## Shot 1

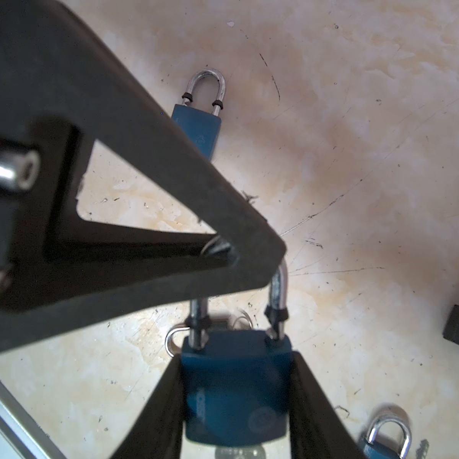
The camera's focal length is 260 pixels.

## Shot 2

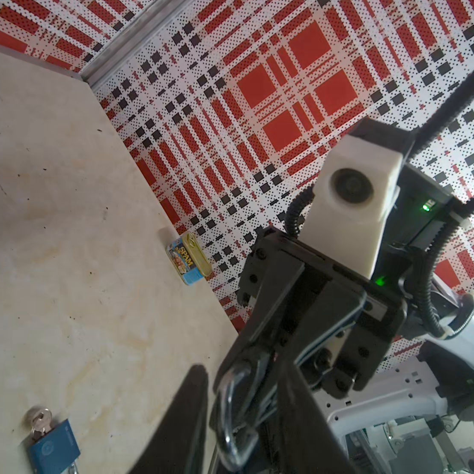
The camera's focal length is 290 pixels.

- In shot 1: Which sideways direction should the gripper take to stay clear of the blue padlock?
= left
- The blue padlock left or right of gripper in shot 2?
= left
